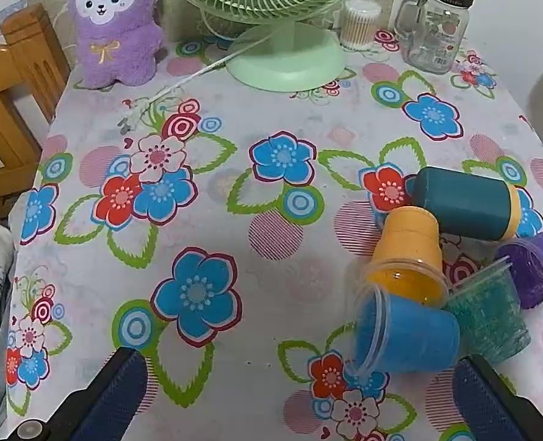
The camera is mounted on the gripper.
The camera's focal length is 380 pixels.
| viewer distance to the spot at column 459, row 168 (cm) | 41.4 |
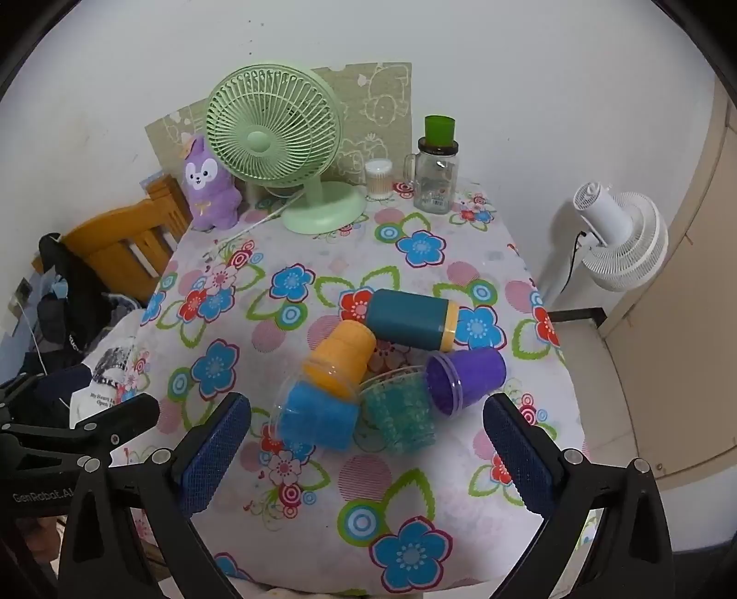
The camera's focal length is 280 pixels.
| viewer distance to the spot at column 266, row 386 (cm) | 34.3 |
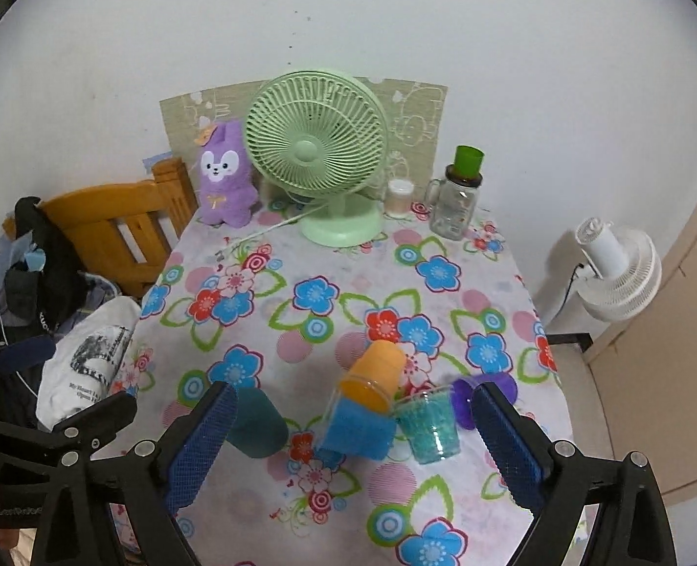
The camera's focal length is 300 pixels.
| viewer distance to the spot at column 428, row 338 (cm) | 43.2 |
